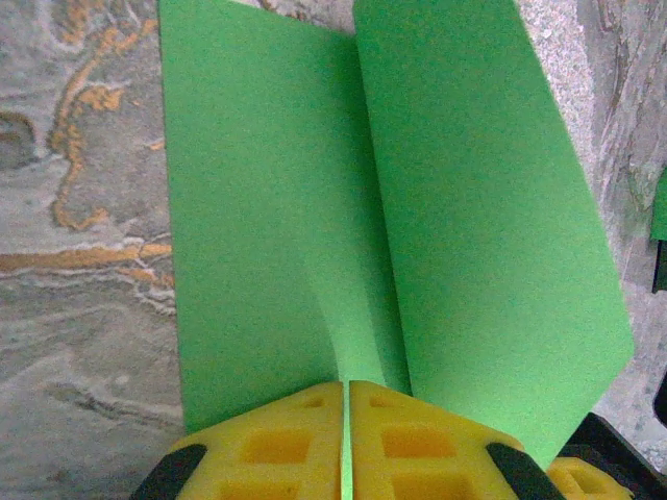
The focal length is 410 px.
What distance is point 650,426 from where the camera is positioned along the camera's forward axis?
549mm

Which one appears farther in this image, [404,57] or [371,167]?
[371,167]

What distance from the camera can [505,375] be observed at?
3.43 inches

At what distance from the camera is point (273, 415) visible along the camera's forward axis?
0.073 meters

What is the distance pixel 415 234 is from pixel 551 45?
0.336 ft

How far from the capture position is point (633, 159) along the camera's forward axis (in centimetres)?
23.4

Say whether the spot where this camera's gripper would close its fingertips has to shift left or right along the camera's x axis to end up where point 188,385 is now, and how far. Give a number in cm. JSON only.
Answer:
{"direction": "left", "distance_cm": 2.6}

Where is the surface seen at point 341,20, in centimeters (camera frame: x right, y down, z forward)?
(0.0, -4.2, 7.4)

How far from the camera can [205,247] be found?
6.5 centimetres

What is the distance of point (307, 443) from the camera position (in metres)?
0.069

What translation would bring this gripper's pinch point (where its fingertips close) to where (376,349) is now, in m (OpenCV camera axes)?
(0.007, -0.012, 0.002)

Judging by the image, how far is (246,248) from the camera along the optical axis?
7.0 centimetres

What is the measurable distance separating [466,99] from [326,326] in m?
0.050

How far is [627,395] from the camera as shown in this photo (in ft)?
1.310

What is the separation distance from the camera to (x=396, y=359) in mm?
100

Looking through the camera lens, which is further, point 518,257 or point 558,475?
point 558,475

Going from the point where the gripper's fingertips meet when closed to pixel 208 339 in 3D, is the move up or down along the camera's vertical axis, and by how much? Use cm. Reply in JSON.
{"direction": "up", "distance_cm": 2.0}

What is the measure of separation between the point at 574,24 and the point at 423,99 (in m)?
0.119

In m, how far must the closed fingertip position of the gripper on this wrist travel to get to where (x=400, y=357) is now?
0.018

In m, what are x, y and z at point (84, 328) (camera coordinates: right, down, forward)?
(-0.035, 0.011, 0.056)

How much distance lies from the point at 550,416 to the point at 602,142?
0.150 metres

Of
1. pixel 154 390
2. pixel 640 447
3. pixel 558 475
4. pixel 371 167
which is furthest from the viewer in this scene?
pixel 640 447

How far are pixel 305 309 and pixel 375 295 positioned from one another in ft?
0.061

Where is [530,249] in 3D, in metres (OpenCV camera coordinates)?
(0.034, 0.000, 0.071)

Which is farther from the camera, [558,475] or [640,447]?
[640,447]

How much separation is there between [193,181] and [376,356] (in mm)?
57

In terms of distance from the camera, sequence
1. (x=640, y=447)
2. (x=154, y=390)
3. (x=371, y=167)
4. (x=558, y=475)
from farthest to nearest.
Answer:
1. (x=640, y=447)
2. (x=558, y=475)
3. (x=371, y=167)
4. (x=154, y=390)
